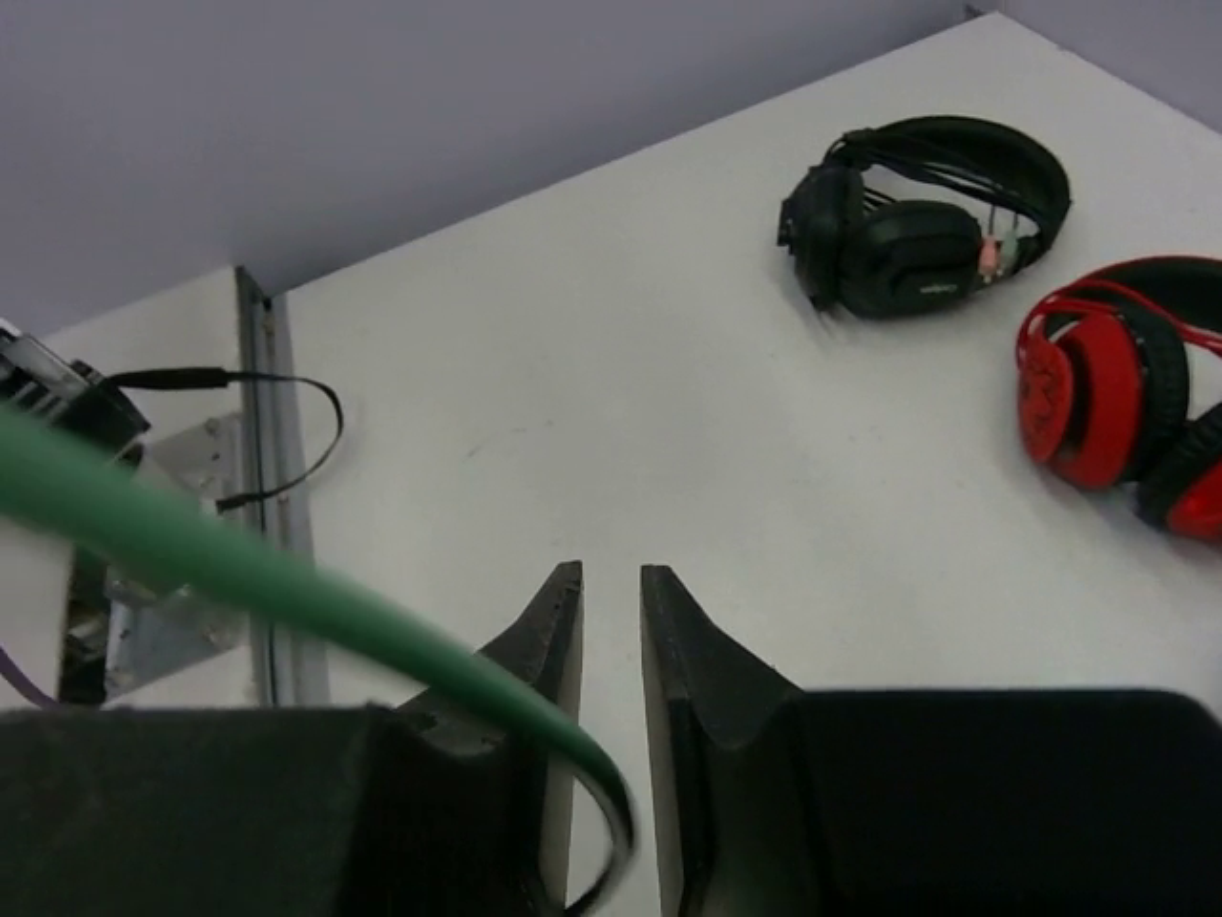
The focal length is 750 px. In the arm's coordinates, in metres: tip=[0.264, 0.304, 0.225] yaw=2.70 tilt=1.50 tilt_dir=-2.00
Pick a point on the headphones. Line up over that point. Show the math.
Headphones: at (871, 253)
Spot straight below the gripper: (716, 836)
Offset right in the picture: about 0.125 m
Offset up in the picture: about 0.297 m
Picture right, in the arm's axes = (cos(yaw), sin(yaw)) = (cos(2.70), sin(2.70)) = (-0.904, 0.427)
Picture up, in the arm's axes = (-sin(yaw), cos(yaw)) = (-0.427, -0.904)
Move = offset right * picture right + offset up * picture up = 0.125 * (-0.904, 0.427) + 0.297 * (-0.427, -0.904) = (-0.240, -0.215) m
New position = tip + move = (0.264, 0.304) + (-0.240, -0.215) = (0.024, 0.089) m
Length of the move = sqrt((-0.240)^2 + (-0.215)^2) = 0.322 m
Lined up already (within 0.02 m)? 0.322 >= 0.02, so no
